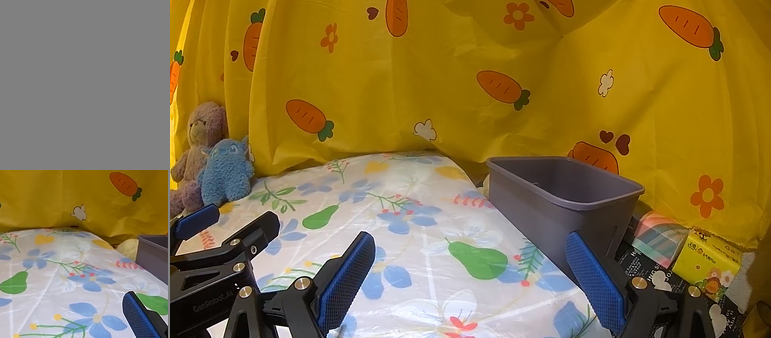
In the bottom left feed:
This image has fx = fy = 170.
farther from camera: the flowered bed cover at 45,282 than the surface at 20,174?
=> nope
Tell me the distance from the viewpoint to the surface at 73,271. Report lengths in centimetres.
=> 39.2 cm from the camera.
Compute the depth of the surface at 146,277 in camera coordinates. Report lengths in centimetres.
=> Somewhere near 39.2 cm.
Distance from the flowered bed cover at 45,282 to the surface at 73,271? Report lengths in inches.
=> Somewhere around 3.0 in.
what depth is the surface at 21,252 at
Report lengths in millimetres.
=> Estimated at 446 mm.
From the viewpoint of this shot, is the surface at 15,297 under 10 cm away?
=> nope
